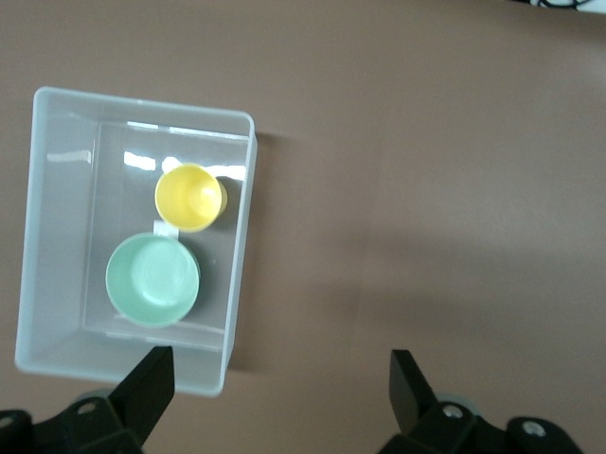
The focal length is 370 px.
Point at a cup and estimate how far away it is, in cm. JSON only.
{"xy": [190, 196], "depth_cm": 46.9}
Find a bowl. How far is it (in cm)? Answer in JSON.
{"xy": [151, 281], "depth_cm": 50.8}
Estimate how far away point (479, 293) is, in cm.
50.7
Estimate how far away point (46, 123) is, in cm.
41.1
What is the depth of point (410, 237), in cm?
50.2
